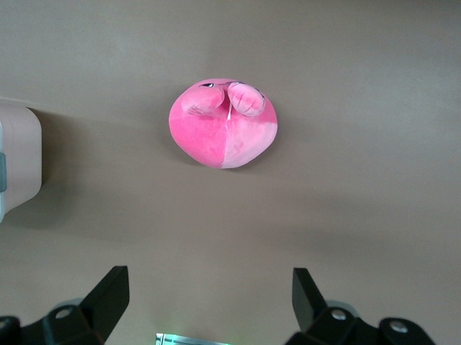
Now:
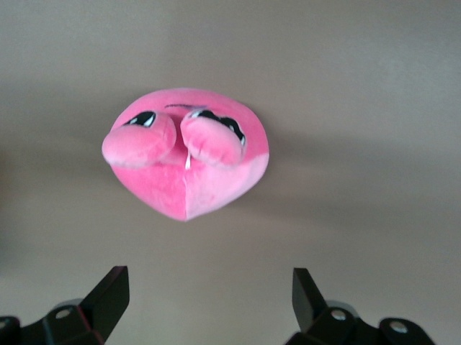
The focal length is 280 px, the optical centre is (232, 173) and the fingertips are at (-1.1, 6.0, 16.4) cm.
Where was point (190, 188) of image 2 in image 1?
[229, 132]
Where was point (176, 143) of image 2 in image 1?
[223, 102]
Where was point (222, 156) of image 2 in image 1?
[253, 103]
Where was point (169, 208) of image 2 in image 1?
[213, 151]
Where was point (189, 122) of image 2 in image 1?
[234, 86]
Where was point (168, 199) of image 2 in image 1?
[213, 144]
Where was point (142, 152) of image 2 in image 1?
[209, 98]
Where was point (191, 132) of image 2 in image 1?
[235, 90]
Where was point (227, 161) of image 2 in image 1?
[255, 106]
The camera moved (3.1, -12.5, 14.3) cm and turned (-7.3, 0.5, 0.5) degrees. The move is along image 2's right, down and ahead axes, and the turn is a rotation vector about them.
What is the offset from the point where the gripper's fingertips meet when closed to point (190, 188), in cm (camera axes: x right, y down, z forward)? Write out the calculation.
In image 1: (229, 132)
Lens distortion: small
Corrected for the turn = (229, 132) rotated by (7.3, -0.5, -0.5) degrees = (226, 95)
Disparity in y = 95 - 188 = -93 px
Pixels from centre = 95 - 173 = -78 px
Depth = (focal length · move down - pixels from centre · move ahead) / disparity = (280 · (-12.5) - (-78) · 14.3) / (-93) = (-3500 - (-1115.4)) / (-93) = -2384.6 / (-93) = 25.6 cm
Right of the camera = (x - centre x) · depth / focal length = (190 - 232) · 25.6 / 280 = -3.8 cm
Down from the camera = (y - centre y) · depth / focal length = (188 - 173) · 25.6 / 280 = 1.4 cm
Offset = (right, down, depth) - fingertips = (-3.8, 1.4, 25.6) - (-1.1, 6.0, 16.4) = (-2.7, -4.6, 9.2) cm
Is that point where the fingertips would close? no
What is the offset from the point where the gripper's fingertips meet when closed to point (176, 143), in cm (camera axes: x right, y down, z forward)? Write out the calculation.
In image 1: (223, 102)
Lens distortion: small
Corrected for the turn = (223, 102) rotated by (7.3, -0.5, -0.5) degrees = (219, 63)
Disparity in y = 63 - 143 = -80 px
Pixels from centre = 63 - 173 = -110 px
Depth = (focal length · move down - pixels from centre · move ahead) / disparity = (280 · (-12.5) - (-110) · 14.3) / (-80) = (-3500 - (-1573)) / (-80) = -1927 / (-80) = 24.1 cm
Right of the camera = (x - centre x) · depth / focal length = (176 - 232) · 24.1 / 280 = -4.8 cm
Down from the camera = (y - centre y) · depth / focal length = (143 - 173) · 24.1 / 280 = -2.6 cm
Offset = (right, down, depth) - fingertips = (-4.8, -2.6, 24.1) - (-1.1, 6.0, 16.4) = (-3.7, -8.6, 7.7) cm
Is that point where the fingertips would close? no
